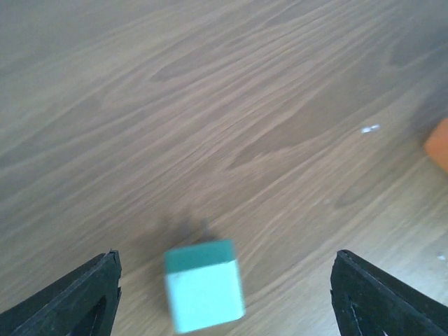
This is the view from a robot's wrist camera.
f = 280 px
<question>Could you tell me how far to the left or right the plug near (204, 285) is from the fingers?</question>
<answer>Best guess: 0.011 m left.</answer>
<question>How far does the arm still need to advance before the fingertips are even with the plug near (204, 285)?</question>
<answer>About 0.040 m, forward only.</answer>
<question>How far is the plug near (204, 285) displaced vertically from the end effector's aim, in the end effector frame?</question>
<answer>Estimate: 0.053 m down.</answer>
